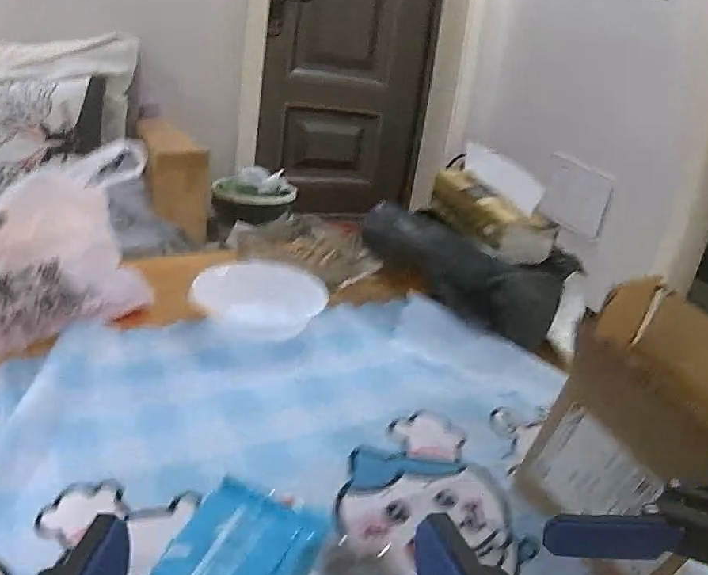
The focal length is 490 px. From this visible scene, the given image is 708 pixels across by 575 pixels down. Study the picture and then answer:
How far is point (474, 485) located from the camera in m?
0.357

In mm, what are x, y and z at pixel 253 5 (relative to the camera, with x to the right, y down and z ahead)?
(-316, -1074, 1574)

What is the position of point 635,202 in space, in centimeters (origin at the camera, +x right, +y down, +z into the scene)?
(104.2, -36.4, 156.9)

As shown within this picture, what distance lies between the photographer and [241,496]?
0.815 feet

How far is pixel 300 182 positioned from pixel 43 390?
1.988 m

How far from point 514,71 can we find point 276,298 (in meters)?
1.949

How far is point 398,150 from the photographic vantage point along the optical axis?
2414 millimetres

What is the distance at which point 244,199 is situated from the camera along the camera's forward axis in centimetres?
146.5

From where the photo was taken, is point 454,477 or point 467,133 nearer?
point 454,477

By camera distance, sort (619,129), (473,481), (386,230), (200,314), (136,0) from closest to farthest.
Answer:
(473,481), (200,314), (386,230), (136,0), (619,129)

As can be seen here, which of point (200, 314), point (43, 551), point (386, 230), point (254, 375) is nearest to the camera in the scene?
point (43, 551)

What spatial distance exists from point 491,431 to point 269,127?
1.886 metres

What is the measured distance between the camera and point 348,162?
2.313 metres

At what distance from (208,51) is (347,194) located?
3.369 feet

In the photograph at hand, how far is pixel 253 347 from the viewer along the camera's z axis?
0.473 metres

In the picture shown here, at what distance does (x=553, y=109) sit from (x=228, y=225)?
4.606ft

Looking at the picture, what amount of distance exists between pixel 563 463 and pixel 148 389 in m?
0.345

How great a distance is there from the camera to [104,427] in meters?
0.334

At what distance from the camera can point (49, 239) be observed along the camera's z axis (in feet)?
1.177

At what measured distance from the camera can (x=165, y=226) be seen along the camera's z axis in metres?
1.041

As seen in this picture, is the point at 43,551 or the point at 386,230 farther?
the point at 386,230

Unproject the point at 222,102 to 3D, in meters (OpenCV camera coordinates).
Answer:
(-0.458, -0.712, 1.686)

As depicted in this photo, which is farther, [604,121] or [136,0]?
[604,121]
